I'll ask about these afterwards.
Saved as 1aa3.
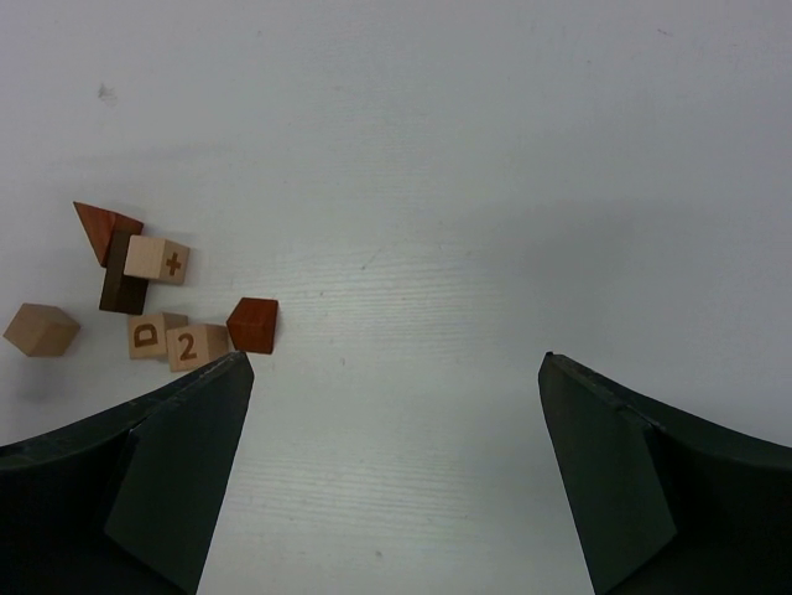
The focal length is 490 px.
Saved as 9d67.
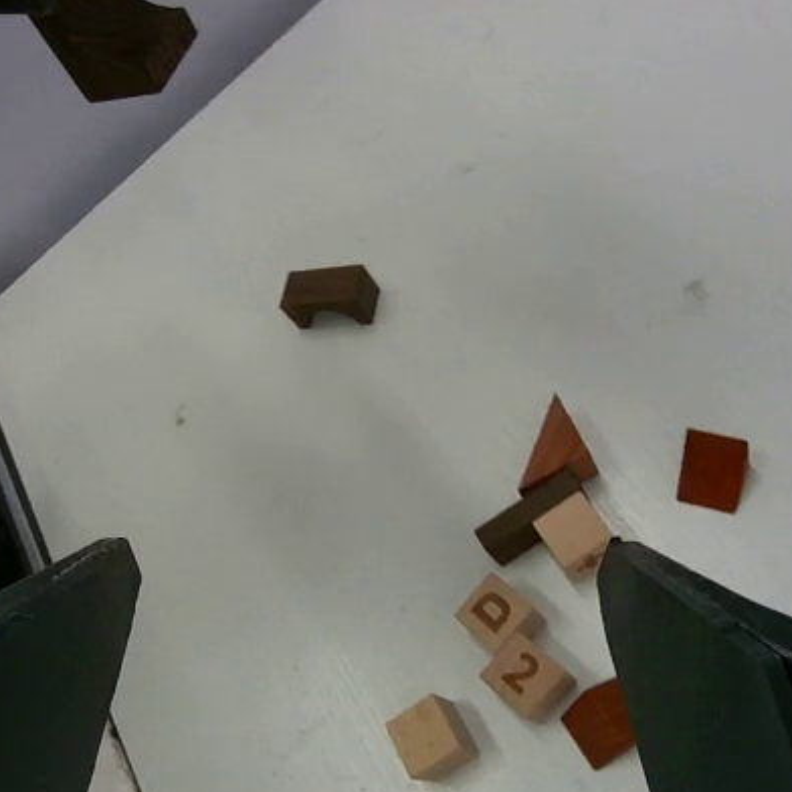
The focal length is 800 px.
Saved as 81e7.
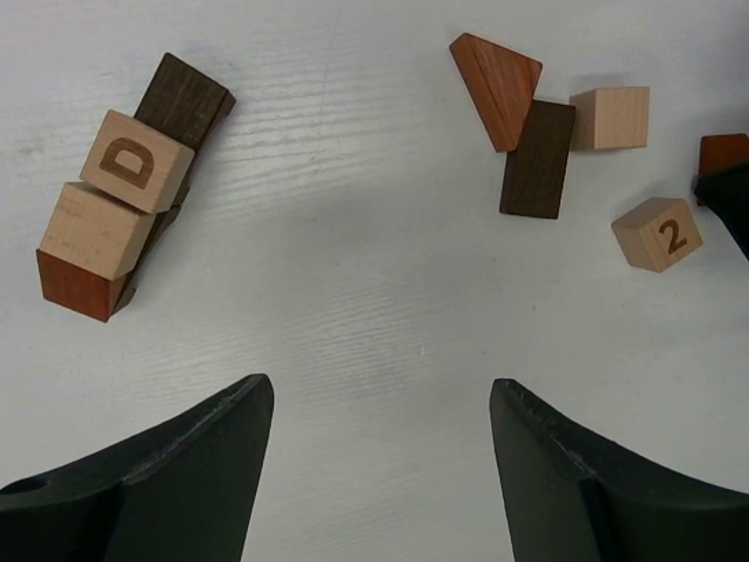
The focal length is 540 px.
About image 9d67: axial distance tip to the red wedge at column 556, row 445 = 0.193 m
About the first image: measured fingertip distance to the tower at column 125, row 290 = 0.284 m
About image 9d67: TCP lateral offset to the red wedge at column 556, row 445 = 0.100 m to the right
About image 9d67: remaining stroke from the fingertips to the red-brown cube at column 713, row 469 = 0.167 m
